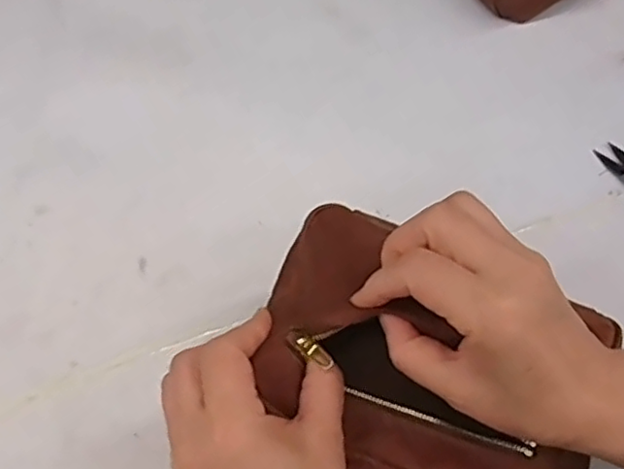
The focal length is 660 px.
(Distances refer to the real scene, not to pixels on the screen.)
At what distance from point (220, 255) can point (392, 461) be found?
21.4 centimetres

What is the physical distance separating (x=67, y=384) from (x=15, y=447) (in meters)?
0.05

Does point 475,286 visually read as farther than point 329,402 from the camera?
No

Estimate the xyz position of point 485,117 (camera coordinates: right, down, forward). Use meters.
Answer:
(0.144, -0.095, 0.537)

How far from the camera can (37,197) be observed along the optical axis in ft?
1.77

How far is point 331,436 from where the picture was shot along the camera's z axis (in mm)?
303

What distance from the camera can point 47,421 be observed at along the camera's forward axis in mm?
410

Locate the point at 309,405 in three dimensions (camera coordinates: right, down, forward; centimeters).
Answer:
(-0.1, 8.2, 30.9)

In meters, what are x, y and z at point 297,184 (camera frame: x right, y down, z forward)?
(-0.010, -0.038, 0.523)

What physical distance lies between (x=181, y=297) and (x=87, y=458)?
0.12 metres

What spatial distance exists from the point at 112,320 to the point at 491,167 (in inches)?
11.80

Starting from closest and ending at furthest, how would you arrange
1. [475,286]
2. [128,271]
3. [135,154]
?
[475,286], [128,271], [135,154]

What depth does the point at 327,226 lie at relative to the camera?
1.167ft

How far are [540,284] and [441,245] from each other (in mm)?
44

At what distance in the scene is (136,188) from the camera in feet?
1.77

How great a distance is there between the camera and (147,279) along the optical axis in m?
0.47

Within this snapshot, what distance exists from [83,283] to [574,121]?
0.40 m

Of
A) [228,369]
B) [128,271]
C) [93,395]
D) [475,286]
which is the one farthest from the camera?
[128,271]

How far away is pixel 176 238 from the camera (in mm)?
496

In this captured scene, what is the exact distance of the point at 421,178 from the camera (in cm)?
51.0

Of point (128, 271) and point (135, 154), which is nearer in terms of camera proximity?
point (128, 271)

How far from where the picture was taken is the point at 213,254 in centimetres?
48.1
